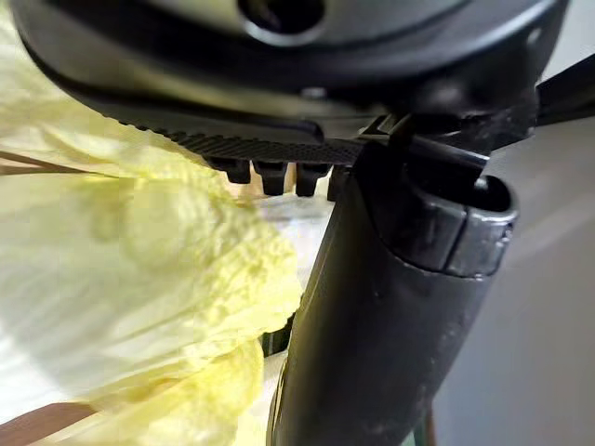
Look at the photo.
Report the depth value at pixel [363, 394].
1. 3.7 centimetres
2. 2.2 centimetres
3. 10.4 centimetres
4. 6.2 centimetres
4.
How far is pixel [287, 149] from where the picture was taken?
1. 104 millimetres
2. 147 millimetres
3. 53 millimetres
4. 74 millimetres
4.
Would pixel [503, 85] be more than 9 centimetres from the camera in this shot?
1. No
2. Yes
1.
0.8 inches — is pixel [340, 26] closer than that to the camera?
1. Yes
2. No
2.
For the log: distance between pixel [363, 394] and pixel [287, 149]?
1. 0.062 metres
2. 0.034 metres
1.
